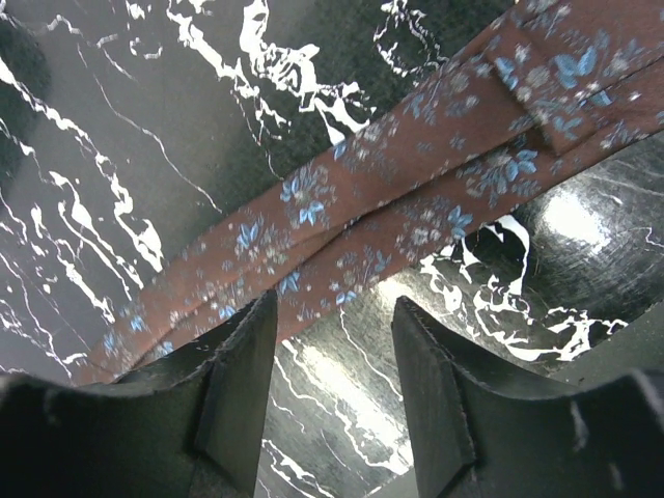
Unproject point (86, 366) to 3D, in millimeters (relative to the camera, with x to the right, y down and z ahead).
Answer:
(-192, 87, 309)

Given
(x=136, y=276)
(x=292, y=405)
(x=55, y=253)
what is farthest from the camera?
(x=55, y=253)

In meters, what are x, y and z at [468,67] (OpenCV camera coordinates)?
(0.049, -0.069, 0.150)

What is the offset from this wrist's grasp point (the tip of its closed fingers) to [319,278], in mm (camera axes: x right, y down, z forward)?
(-7, -7, 51)

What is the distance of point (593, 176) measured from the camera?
0.153 m

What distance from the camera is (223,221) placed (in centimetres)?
21.6

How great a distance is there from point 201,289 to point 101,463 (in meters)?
0.196

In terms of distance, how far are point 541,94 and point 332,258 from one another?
108mm

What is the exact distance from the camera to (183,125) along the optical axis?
22.0cm

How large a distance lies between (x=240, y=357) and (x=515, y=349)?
0.442 feet

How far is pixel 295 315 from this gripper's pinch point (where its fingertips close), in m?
0.068

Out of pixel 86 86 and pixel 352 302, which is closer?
pixel 352 302

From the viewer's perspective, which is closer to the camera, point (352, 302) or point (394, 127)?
point (394, 127)

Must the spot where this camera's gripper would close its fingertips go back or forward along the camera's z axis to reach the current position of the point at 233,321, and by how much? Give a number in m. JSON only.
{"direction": "back", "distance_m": 0.031}

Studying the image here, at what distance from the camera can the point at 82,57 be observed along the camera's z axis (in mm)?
236

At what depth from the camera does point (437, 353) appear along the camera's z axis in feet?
0.303

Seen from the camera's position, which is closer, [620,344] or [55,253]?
[620,344]

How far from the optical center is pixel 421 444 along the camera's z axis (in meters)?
0.099

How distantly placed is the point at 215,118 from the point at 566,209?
171mm

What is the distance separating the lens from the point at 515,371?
3.21 inches

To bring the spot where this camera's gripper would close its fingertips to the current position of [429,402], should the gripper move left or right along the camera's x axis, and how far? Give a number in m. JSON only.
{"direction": "right", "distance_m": 0.023}

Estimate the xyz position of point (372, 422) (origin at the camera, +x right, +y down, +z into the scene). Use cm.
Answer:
(2.0, 9.2, 22.0)

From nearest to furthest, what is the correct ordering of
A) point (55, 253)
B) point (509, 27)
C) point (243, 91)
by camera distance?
point (509, 27), point (243, 91), point (55, 253)

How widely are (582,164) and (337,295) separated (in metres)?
0.114

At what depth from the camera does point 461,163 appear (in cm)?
15.6

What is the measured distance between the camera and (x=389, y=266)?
17.9 centimetres

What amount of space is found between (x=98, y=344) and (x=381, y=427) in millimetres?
216
